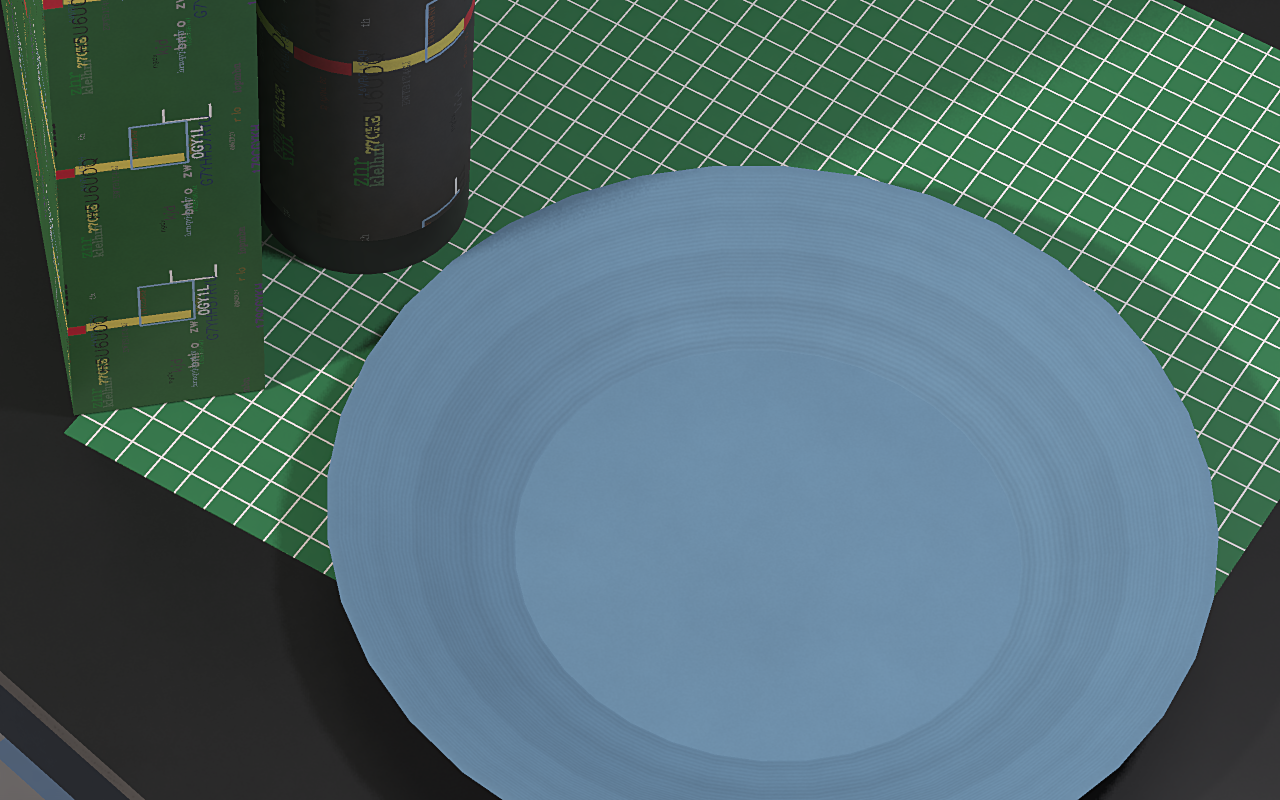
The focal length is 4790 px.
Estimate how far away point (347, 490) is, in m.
1.286
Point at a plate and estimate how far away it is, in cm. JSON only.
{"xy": [770, 503], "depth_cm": 131.3}
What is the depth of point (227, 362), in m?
1.320
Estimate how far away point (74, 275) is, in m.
1.277
